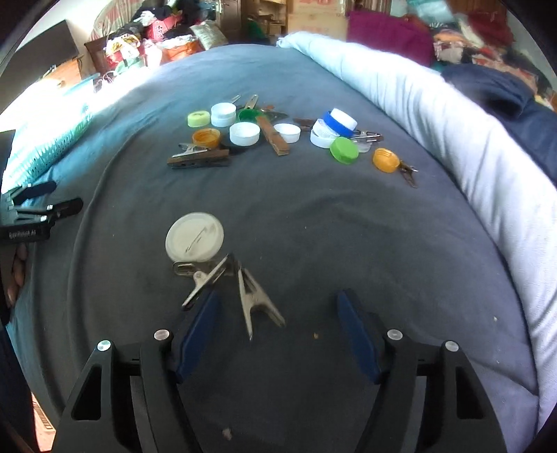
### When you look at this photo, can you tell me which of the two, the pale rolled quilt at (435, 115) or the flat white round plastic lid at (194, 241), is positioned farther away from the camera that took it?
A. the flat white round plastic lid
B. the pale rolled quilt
B. the pale rolled quilt

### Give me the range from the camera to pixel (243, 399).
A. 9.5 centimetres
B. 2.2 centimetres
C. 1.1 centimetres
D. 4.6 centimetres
A. 9.5 centimetres

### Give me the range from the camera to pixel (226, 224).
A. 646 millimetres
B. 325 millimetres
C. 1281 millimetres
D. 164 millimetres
D. 164 millimetres

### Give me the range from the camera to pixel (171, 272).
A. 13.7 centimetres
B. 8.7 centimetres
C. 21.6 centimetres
A. 13.7 centimetres

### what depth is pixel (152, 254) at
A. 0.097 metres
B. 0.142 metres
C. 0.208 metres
B. 0.142 metres

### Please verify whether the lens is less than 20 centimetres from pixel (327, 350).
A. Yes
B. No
A. Yes

